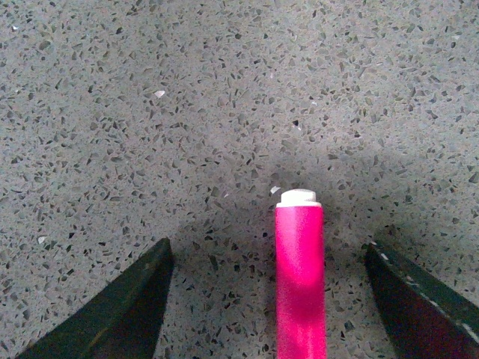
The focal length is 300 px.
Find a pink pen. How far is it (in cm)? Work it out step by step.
Pixel: (300, 244)
Opposite edges: (276, 274), (323, 273)
Size in the image = √((323 - 276)² + (274 - 273)²) = 47 px
Physical size ≈ 1.4 cm
Depth = focal length × physical size / size in the image = 300 × 1.4 / 47 = 8.9 cm
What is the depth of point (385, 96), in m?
0.111
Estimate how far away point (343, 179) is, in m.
0.106
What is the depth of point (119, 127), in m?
0.113
